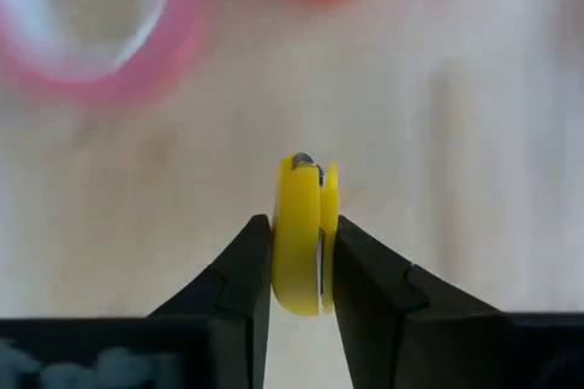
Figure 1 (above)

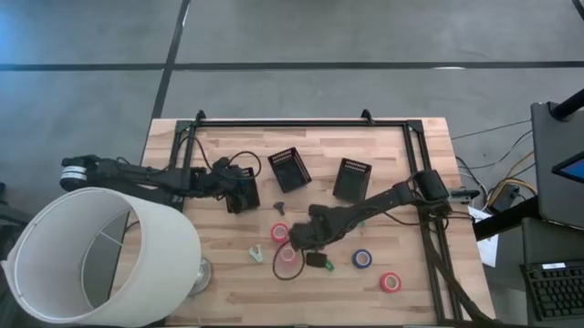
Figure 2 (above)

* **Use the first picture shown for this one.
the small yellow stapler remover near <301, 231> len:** 40mm
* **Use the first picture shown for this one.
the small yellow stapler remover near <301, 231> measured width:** 15mm
